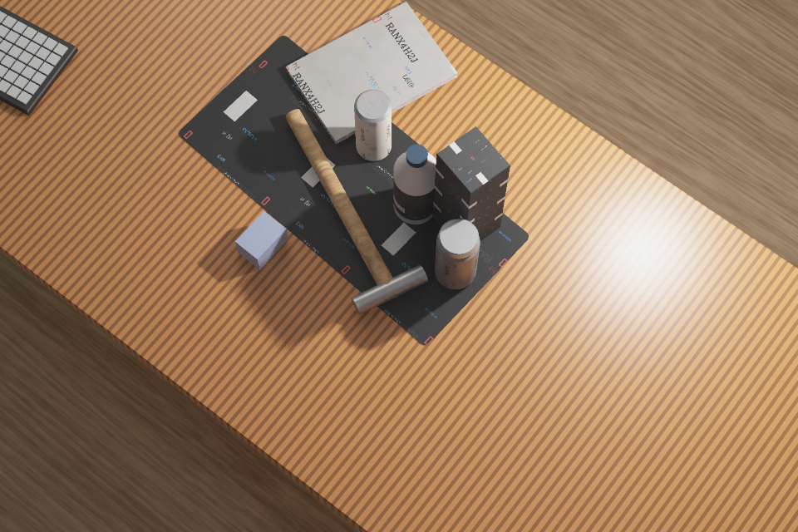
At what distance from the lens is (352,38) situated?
93.10 inches

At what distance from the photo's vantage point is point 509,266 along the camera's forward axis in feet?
7.357

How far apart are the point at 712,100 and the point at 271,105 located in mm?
1095

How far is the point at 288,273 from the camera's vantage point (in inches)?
88.07

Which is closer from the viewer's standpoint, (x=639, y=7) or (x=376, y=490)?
(x=376, y=490)

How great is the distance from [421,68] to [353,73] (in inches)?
4.03

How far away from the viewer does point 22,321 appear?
9.474 feet

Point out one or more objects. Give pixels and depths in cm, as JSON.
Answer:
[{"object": "jar", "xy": [456, 253], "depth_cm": 210.6}, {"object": "hammer", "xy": [354, 225], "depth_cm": 223.6}]

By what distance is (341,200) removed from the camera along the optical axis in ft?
7.383

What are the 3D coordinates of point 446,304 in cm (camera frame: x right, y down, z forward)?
(6.9, 5.5, 221.9)

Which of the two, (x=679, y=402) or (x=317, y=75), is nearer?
(x=679, y=402)

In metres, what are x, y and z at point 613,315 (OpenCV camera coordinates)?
(0.308, 0.071, 2.215)

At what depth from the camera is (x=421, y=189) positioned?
215.4 cm

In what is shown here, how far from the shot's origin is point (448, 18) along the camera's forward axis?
3.129 meters

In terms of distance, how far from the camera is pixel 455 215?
2.171 meters

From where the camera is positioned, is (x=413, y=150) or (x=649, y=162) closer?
(x=413, y=150)

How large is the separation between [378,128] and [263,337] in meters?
0.340

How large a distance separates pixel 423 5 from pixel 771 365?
1.258 metres
